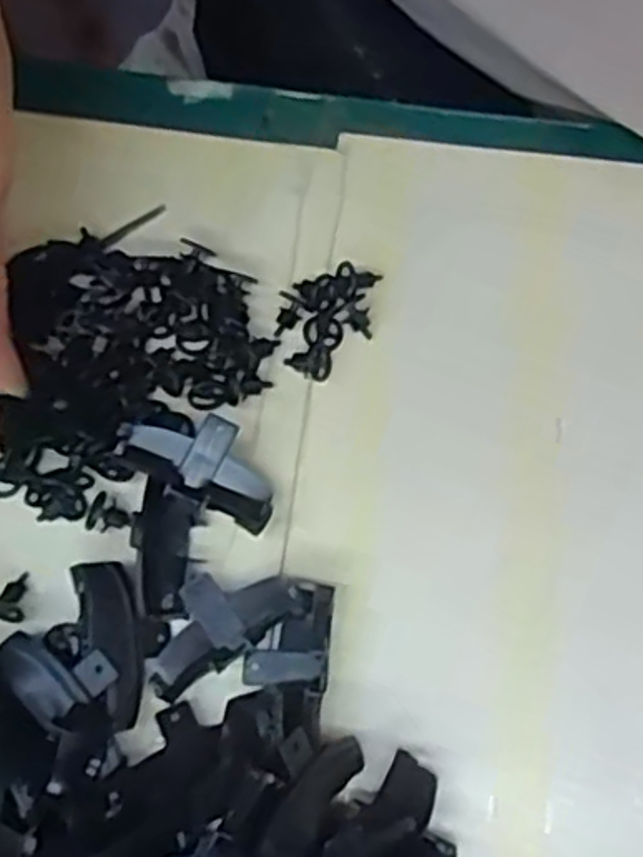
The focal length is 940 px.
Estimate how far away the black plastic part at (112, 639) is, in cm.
23.0
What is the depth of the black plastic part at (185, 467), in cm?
24.3
